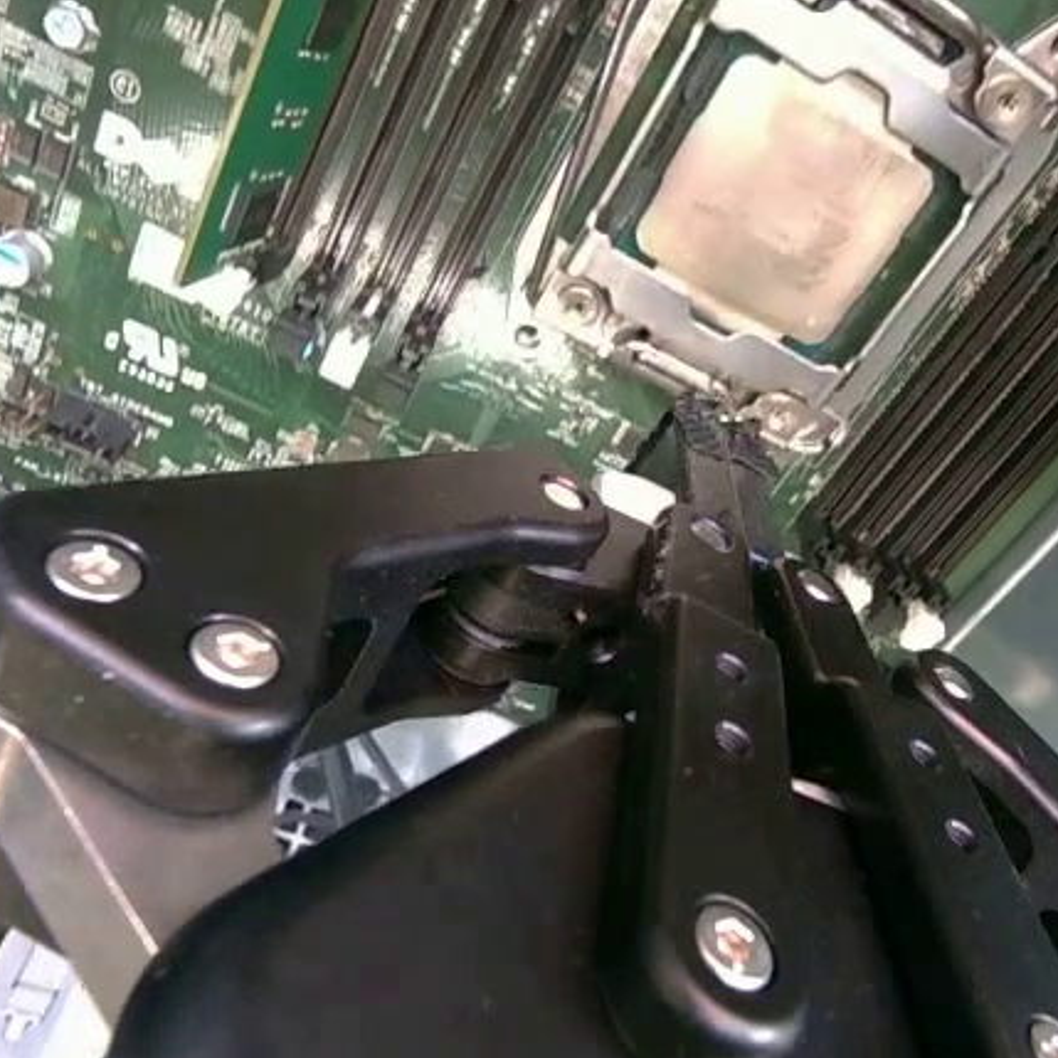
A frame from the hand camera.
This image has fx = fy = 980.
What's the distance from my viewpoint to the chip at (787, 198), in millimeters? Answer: 174
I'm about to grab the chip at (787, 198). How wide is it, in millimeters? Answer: 44
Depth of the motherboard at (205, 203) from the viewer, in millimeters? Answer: 147
